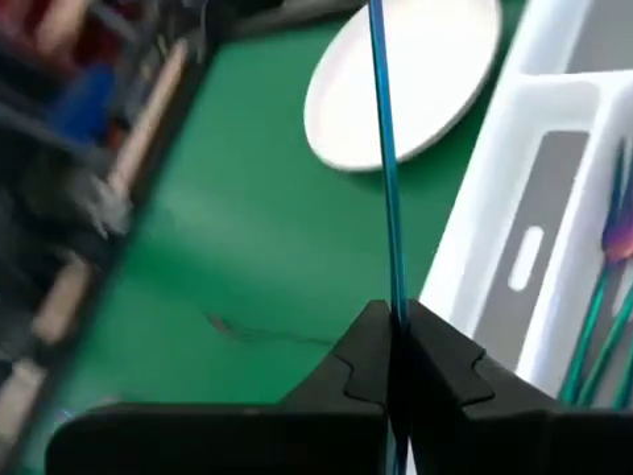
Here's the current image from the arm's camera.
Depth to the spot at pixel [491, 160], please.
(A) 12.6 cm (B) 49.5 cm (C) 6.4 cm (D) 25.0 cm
D
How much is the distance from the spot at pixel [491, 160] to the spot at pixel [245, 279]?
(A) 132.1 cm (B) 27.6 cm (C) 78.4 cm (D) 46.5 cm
B
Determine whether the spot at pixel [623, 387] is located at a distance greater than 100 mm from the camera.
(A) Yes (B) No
A
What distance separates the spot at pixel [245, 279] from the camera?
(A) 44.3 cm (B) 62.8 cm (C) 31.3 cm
A
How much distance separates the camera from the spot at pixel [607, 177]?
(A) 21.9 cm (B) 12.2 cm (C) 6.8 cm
A
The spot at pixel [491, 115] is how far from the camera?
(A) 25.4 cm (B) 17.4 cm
A
